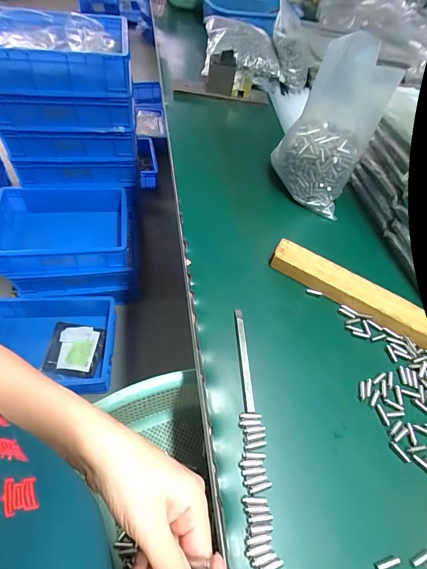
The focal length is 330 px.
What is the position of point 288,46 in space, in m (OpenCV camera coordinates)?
(0.163, -0.520, 0.720)

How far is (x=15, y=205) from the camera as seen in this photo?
1.143 m

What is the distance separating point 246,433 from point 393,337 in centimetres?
22.2

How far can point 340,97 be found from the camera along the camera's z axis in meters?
0.495

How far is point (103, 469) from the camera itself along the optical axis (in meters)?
0.228

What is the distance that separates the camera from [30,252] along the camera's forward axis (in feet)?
3.158

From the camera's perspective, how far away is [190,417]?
0.457 meters

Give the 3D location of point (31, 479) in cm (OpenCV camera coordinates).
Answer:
(-9.6, 10.3, 17.4)

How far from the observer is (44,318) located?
45.60 inches

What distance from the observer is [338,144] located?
487mm

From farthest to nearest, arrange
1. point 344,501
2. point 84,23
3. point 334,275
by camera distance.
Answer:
point 84,23 > point 334,275 > point 344,501

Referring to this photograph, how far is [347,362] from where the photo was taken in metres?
0.388

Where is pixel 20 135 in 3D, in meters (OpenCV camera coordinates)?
(-0.583, -0.451, 0.995)

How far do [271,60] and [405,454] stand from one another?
2.554ft

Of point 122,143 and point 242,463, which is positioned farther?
point 122,143

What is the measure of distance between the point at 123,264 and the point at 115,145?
1.261 feet

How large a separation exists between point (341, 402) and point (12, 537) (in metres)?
0.308

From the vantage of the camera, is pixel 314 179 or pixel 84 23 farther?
pixel 84 23

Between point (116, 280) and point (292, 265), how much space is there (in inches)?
32.23

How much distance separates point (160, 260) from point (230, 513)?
1241mm

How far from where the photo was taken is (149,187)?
1.619 m

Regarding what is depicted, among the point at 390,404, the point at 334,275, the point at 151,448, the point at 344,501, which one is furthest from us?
the point at 334,275

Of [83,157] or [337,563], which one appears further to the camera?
[83,157]
